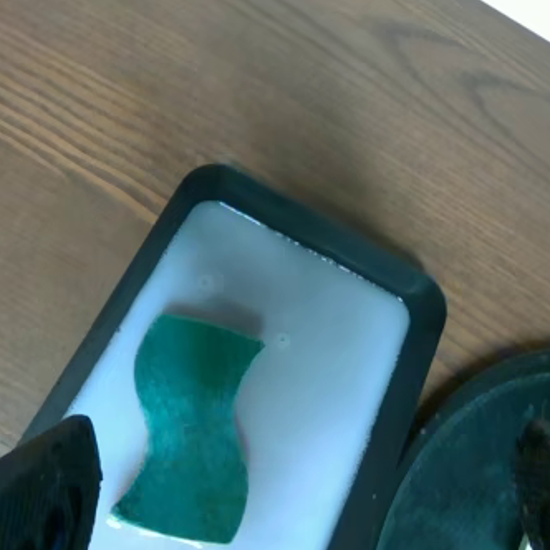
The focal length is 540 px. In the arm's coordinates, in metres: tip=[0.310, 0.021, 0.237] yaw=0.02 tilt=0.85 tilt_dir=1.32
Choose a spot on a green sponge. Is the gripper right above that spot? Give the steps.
Green sponge: pixel (183, 501)
Where the gripper would land: (189, 448)
Offset right in the image ≈ -0.001 m
Offset up in the image ≈ -0.026 m
Image right, in the arm's axes = (cos(yaw), sin(yaw)) = (cos(0.02), sin(0.02)) = (1.000, 0.020)
Image up, in the arm's axes = (-sin(yaw), cos(yaw)) = (-0.020, 1.000)
Move = offset right × image right + offset up × image up = -0.001 × (1.000, 0.020) + (-0.026) × (-0.020, 1.000) = (0.000, -0.026) m
Target = tip + move = (0.310, 0.021) + (0.000, -0.026) = (0.310, -0.005) m
Distance to move = √(0.000² + (-0.026)²) = 0.026 m
Lined up (within 0.02 m)? 0.026 ≥ 0.02, so no
